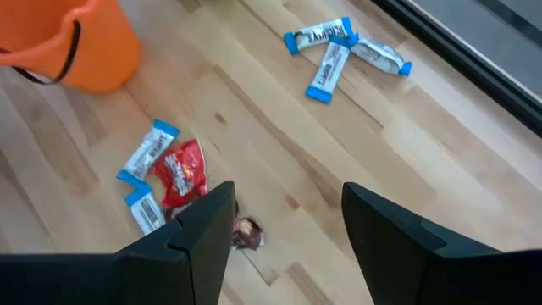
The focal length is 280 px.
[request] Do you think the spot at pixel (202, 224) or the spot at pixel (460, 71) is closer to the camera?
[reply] The spot at pixel (202, 224)
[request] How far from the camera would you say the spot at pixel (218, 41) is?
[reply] 40.0 centimetres
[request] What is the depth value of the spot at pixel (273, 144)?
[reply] 35.4 centimetres
